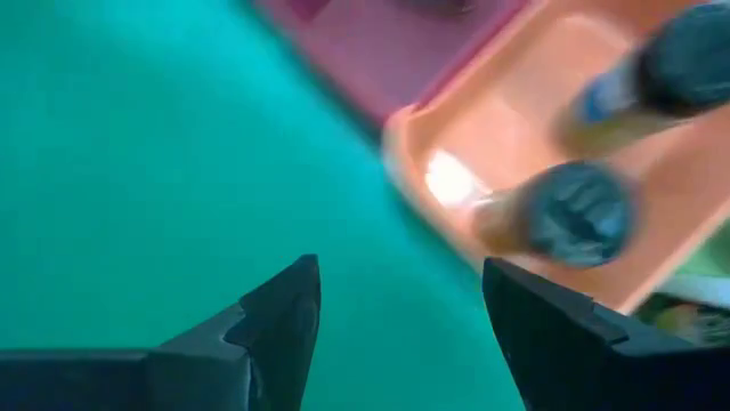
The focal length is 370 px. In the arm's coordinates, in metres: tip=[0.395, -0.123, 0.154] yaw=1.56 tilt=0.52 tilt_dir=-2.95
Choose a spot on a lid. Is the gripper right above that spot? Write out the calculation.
Lid: at (576, 206)
Spot straight below the gripper: (410, 266)
Gap right in the image: about 0.068 m
Gap up in the image: about 0.025 m
Image right, in the arm's axes = (cos(yaw), sin(yaw)) = (cos(1.56), sin(1.56)) = (0.011, 1.000)
Image up, in the arm's axes = (-sin(yaw), cos(yaw)) = (-1.000, 0.011)
Move = gap right * image right + gap up * image up = 0.068 * (0.011, 1.000) + 0.025 * (-1.000, 0.011) = (-0.024, 0.068) m
Target = tip + move = (0.395, -0.123) + (-0.024, 0.068) = (0.371, -0.055) m
Length of the move = sqrt((-0.024)^2 + 0.068^2) = 0.072 m
Lined up (within 0.02 m)? 0.072 >= 0.02, so no
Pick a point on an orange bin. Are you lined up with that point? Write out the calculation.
Orange bin: at (470, 140)
Spot straight below the gripper: (410, 266)
Gap right in the image: about 0.042 m
Gap up in the image: about 0.085 m
Image right, in the arm's axes = (cos(yaw), sin(yaw)) = (cos(1.56), sin(1.56)) = (0.011, 1.000)
Image up, in the arm's axes = (-sin(yaw), cos(yaw)) = (-1.000, 0.011)
Move = gap right * image right + gap up * image up = 0.042 * (0.011, 1.000) + 0.085 * (-1.000, 0.011) = (-0.085, 0.043) m
Target = tip + move = (0.395, -0.123) + (-0.085, 0.043) = (0.310, -0.080) m
Length of the move = sqrt((-0.085)^2 + 0.043^2) = 0.095 m
Lined up (within 0.02 m)? 0.095 >= 0.02, so no
